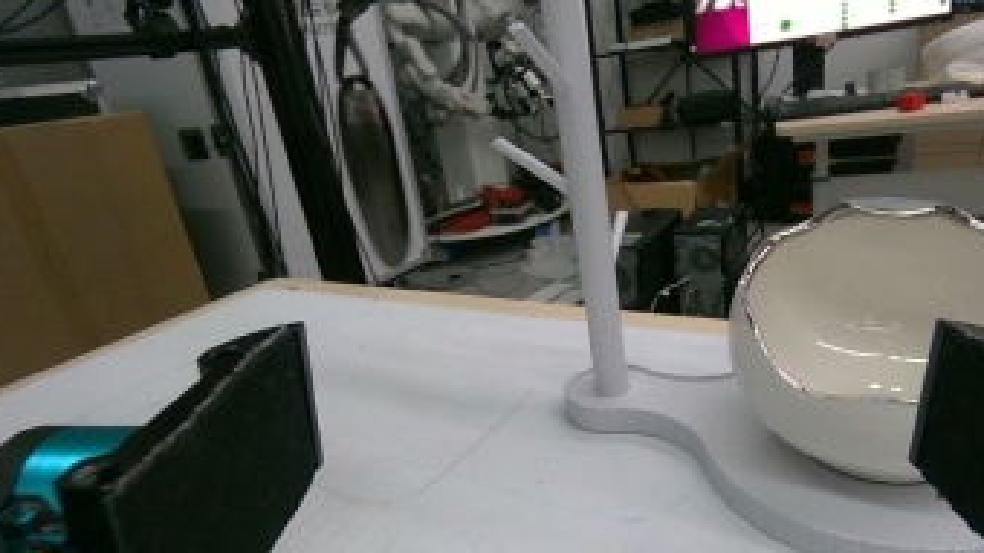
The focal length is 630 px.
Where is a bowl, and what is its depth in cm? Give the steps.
Position in the image: (892, 264)
Edge pixels: (772, 431), (979, 224)
Span in the image = √((979 - 772)² + (431 - 224)²) = 293 px
Real span ≈ 13.1 cm
Depth = focal length × real span / span in the image = 630 × 13.1 / 293 = 28.2 cm
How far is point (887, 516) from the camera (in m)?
0.253
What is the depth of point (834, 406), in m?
0.239
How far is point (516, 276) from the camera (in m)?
2.694
